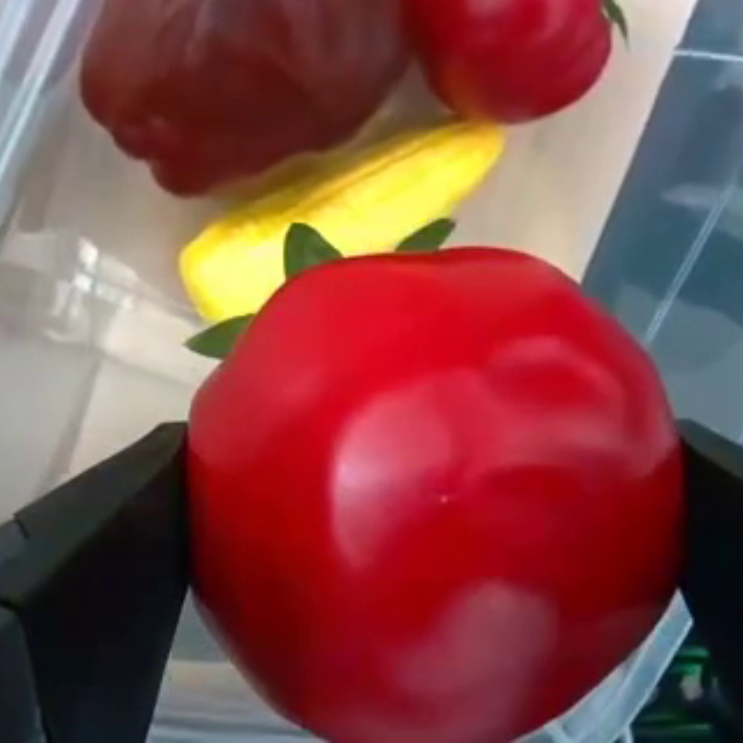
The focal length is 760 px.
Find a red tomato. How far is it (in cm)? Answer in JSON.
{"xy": [437, 467], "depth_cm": 7.9}
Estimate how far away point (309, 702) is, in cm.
8.8
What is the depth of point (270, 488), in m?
0.084
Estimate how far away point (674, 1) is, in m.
0.307
